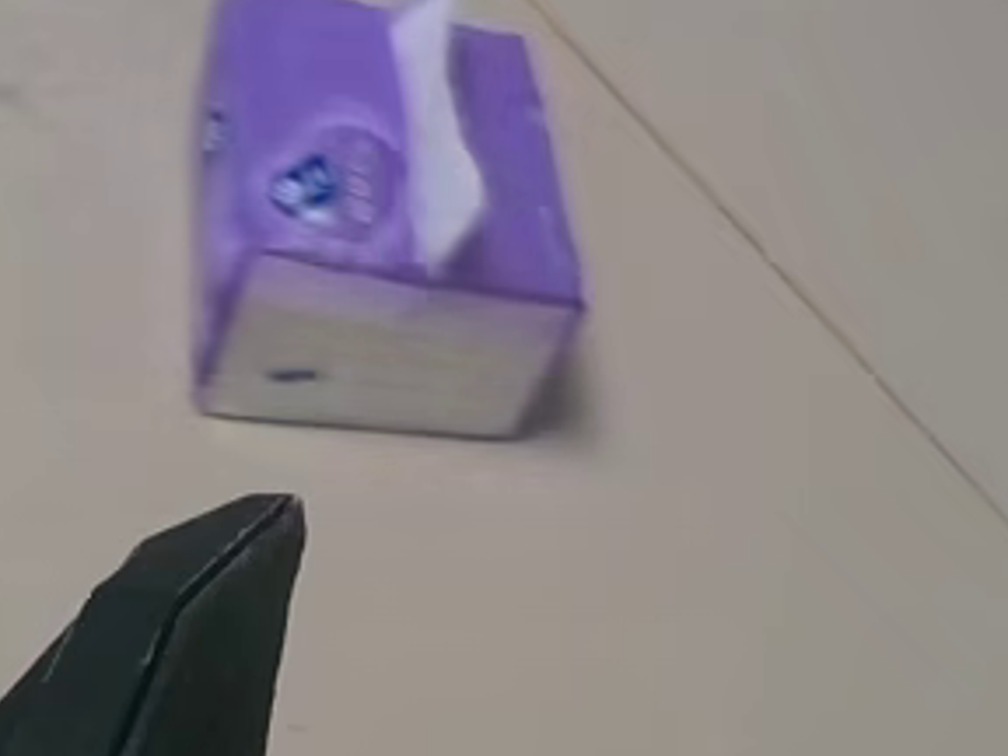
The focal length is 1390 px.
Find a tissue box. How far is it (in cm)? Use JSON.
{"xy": [323, 316], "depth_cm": 36.0}
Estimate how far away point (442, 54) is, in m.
0.372
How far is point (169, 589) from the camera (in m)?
0.102
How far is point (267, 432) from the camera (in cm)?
38.6
